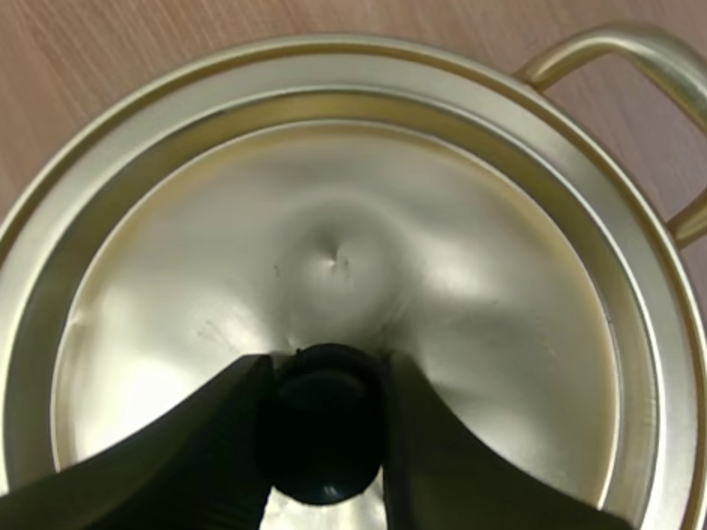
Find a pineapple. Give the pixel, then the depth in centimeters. Not found.
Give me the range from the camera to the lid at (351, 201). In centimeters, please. About 14.0 centimeters.
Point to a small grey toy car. Not visible.
